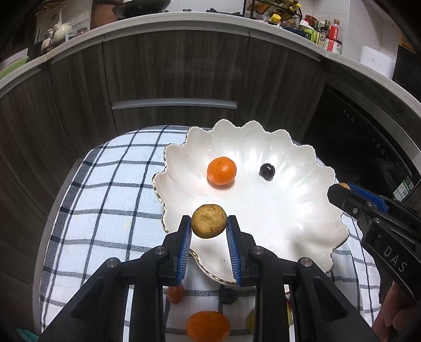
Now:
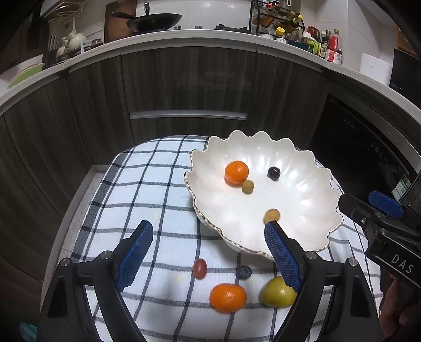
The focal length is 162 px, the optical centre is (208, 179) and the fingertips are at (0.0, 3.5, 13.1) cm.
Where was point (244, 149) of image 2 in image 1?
[231, 142]
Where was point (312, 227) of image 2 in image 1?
[312, 238]
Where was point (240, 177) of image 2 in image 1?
[225, 177]
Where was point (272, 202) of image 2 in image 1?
[265, 206]
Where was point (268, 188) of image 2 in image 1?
[260, 189]
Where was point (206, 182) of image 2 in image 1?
[184, 183]
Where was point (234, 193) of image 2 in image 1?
[218, 196]
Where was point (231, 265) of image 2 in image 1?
[214, 286]
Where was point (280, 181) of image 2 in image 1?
[274, 180]
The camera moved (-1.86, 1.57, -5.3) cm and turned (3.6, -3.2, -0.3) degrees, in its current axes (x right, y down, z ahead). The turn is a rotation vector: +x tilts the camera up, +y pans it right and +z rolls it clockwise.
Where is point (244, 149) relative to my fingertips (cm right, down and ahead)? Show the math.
In image 1: (231, 142)
Lens distortion: small
With the camera's turn undone = (231, 142) rotated by (-3.6, 3.2, 0.3) degrees = (240, 152)
Disparity in x = 240 - 244 = -4 px, too small to triangulate
Depth by eye ≈ 34.6 cm
Right of the camera ≈ 7.9 cm
Down from the camera ≈ -6.6 cm
Offset = (right, down, depth) - fingertips = (7.9, -6.6, 34.6) - (0.0, 3.5, 13.1) = (7.9, -10.1, 21.5) cm
Between the fingers? no
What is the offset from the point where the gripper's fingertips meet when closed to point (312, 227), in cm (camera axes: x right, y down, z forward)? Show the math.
In image 1: (312, 238)
Lens distortion: too large to triangulate
Depth by eye ≈ 22.8 cm
Right of the camera ≈ 17.9 cm
Down from the camera ≈ 8.2 cm
Offset = (right, down, depth) - fingertips = (17.9, 8.2, 22.8) - (0.0, 3.5, 13.1) = (17.9, 4.7, 9.7) cm
Between the fingers? no
